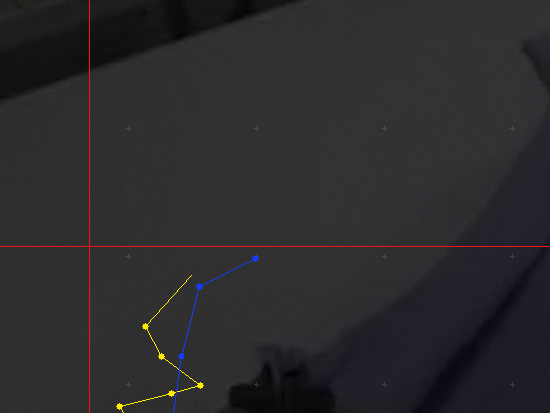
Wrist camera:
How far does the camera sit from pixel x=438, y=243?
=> 38.3 cm.
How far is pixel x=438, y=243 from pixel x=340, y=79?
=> 19.3 cm.
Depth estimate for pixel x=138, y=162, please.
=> 47.9 cm.
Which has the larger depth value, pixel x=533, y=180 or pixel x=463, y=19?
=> Pixel x=463, y=19.
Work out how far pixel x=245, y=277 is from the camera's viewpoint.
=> 37.8 cm.
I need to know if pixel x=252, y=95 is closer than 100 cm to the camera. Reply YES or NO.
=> YES.
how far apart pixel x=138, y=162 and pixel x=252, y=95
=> 10.5 cm.
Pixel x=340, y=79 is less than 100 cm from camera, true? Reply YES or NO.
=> YES.
